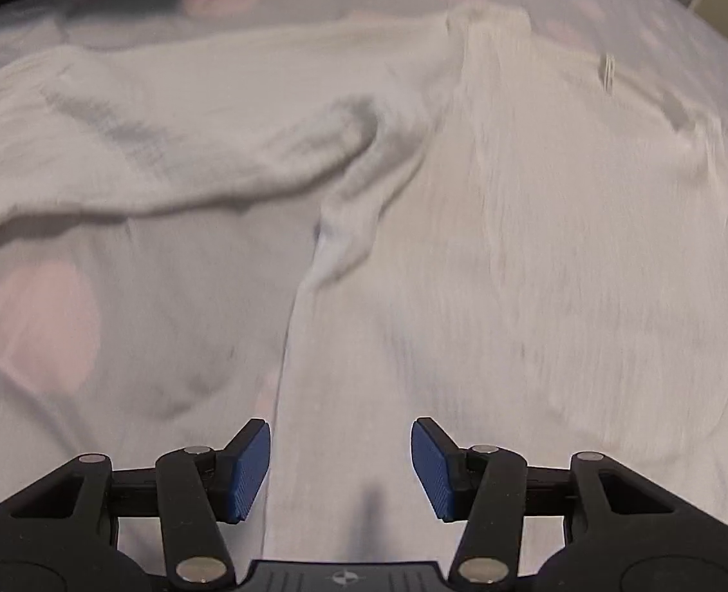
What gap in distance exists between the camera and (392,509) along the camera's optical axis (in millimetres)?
197

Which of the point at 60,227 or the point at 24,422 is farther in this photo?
the point at 60,227

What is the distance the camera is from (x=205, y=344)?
0.21 metres

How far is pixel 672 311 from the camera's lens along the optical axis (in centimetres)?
29.5

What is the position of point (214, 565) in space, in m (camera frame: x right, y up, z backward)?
(-0.022, -0.039, -0.059)

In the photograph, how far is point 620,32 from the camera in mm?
550

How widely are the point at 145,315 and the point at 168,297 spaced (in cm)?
1.5

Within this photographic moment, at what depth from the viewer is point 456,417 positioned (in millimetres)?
224

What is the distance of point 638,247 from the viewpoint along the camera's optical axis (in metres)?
0.32

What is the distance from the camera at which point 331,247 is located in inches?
9.85

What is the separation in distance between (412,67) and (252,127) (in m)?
0.15

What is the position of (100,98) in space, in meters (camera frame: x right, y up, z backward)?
(-0.174, 0.134, -0.266)

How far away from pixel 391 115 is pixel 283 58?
0.315 ft

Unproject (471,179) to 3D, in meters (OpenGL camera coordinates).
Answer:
(0.070, 0.076, -0.299)

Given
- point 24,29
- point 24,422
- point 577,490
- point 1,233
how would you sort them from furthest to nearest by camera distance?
point 24,29
point 1,233
point 24,422
point 577,490

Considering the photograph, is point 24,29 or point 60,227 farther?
point 24,29

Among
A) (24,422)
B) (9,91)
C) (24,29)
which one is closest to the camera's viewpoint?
(24,422)

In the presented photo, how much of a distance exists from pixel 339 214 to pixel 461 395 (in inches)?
4.59

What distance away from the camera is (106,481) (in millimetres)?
79

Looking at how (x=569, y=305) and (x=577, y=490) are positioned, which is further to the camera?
(x=569, y=305)

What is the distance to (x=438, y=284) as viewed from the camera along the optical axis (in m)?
0.26

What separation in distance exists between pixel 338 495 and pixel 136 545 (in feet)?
0.30
